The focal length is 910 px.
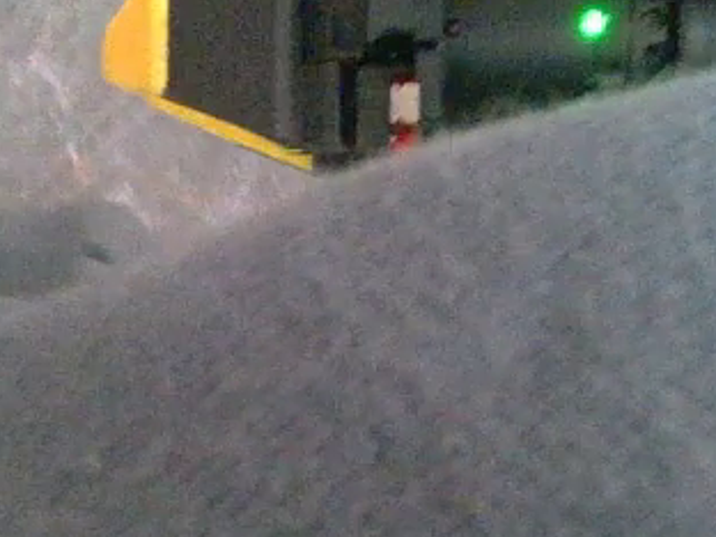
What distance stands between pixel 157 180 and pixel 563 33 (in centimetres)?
26.5

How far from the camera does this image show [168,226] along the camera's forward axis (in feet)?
1.454

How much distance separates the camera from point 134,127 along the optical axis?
446mm

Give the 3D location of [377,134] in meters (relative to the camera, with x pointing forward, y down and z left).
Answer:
(0.232, -0.034, -0.005)

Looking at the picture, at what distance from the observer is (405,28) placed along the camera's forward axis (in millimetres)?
218

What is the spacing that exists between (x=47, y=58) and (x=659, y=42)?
0.296 metres

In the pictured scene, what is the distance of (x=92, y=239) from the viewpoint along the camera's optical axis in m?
0.410

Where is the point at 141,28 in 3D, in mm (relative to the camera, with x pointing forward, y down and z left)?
(242, -64, 58)

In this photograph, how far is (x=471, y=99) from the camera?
0.233 metres

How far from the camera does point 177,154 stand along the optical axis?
0.460 m

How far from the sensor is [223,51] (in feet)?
0.768

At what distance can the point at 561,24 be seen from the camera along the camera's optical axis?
0.229 meters

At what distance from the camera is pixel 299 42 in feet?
0.765

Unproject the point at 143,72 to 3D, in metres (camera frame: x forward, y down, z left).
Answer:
(0.242, -0.052, 0.057)
